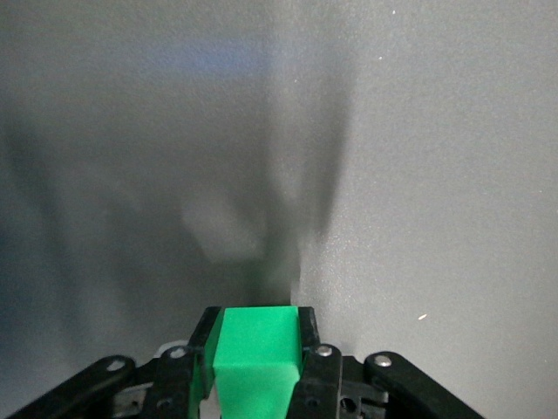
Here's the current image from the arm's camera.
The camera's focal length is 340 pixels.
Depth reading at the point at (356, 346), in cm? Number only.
19.1
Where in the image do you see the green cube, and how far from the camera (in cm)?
(255, 354), 12.9 cm
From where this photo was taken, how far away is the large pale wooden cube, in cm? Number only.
Not found.
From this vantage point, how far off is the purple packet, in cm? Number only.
Purple packet not found.
